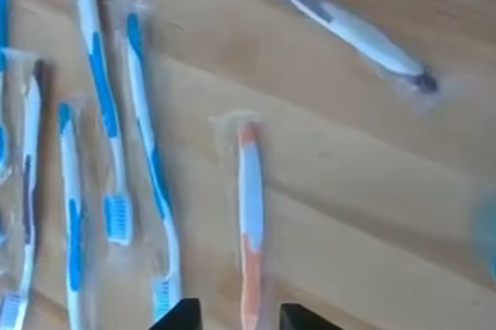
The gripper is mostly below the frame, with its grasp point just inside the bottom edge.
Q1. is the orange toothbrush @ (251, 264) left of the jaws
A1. no

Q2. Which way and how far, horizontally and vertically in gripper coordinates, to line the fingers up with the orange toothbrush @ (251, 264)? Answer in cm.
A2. Go 2.2cm right and 6.0cm down.

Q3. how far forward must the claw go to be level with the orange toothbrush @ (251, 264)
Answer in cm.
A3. 17.3cm more.

